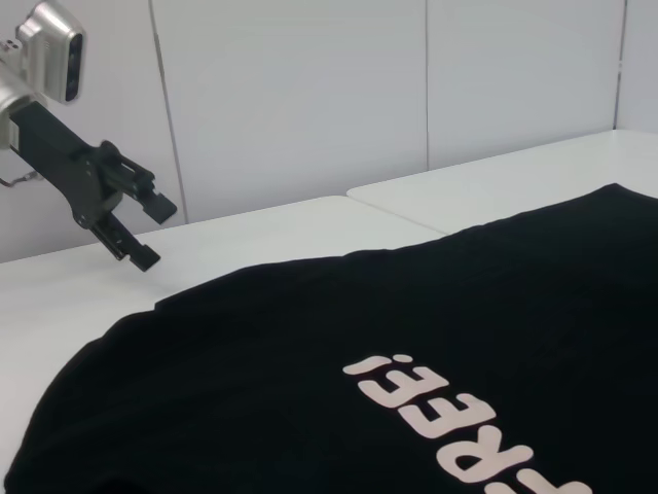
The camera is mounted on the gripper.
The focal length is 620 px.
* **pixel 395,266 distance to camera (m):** 0.591
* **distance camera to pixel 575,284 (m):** 0.531
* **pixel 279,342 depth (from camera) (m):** 0.459
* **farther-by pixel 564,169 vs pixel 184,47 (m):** 0.128
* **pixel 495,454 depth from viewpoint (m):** 0.330
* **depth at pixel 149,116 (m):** 0.789
